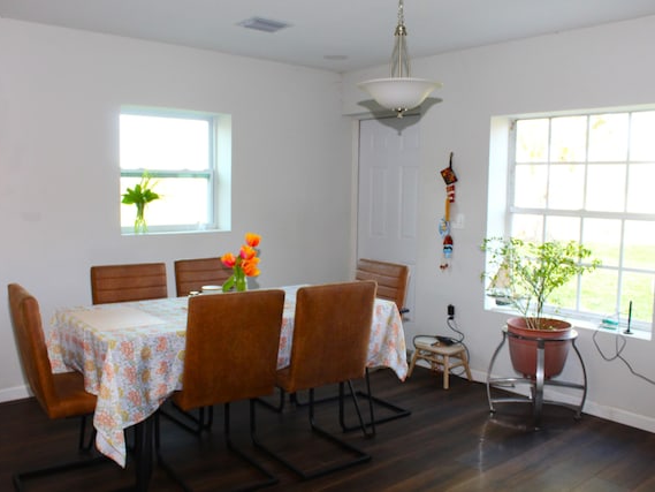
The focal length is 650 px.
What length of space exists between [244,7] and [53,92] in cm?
148

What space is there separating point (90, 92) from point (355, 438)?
9.50ft

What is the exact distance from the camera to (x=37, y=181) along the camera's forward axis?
426 cm

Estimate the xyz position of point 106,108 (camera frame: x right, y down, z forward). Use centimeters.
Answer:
(-155, -96, 452)

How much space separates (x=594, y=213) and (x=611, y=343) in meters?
0.88

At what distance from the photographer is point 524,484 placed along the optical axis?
319 cm

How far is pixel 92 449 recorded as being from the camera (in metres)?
3.47

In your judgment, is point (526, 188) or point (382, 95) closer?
point (382, 95)

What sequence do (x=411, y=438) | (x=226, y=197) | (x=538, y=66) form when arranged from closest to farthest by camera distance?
(x=411, y=438), (x=538, y=66), (x=226, y=197)

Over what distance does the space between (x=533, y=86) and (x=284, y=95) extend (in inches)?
81.6

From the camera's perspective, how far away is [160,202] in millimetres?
5015

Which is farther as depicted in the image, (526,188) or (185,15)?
(526,188)

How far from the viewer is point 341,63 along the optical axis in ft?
17.8

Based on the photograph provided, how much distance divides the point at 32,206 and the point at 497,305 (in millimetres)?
3360

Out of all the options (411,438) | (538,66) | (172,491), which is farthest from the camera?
(538,66)

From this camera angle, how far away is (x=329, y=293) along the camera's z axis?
321 centimetres

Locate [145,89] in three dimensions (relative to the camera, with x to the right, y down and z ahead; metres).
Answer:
(-1.32, -1.13, 4.67)

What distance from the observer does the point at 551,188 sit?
15.2 ft

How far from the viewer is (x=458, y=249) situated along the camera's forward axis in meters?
4.99

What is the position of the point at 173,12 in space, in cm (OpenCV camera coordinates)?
(-93, -141, 388)

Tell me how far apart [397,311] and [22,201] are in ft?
8.30

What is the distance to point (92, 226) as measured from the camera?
4.51 meters

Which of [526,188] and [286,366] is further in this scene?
[526,188]
